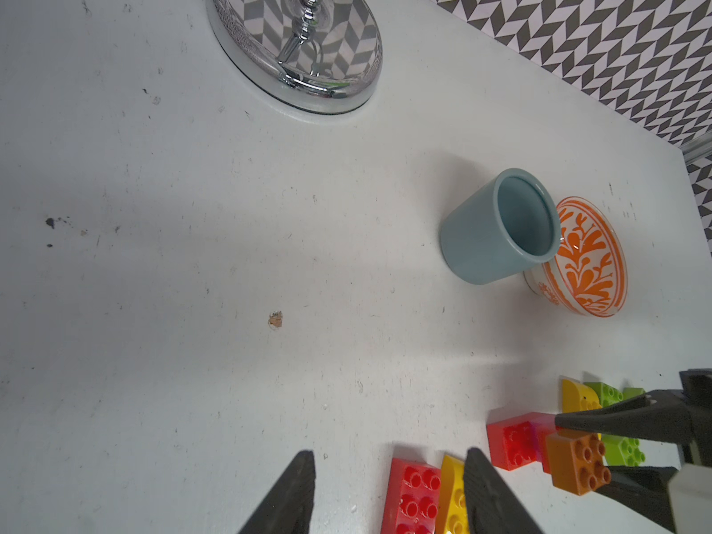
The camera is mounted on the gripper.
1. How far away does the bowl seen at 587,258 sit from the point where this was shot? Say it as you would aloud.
Thirty-two centimetres.
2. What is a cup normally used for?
It is normally used for holding drinks.
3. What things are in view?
Toy bricks, a cup, a bowl, a round chrome base and black gripper fingers are in view.
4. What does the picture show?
Black gripper fingers reach over a worn white surface with colourful toy bricks, a cup, a patterned bowl and a shiny round metal base.
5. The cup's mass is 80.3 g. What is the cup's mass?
80.3 g
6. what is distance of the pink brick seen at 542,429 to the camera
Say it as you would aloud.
Twenty-three centimetres.
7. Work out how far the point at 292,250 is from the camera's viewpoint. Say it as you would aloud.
Twenty-three centimetres.
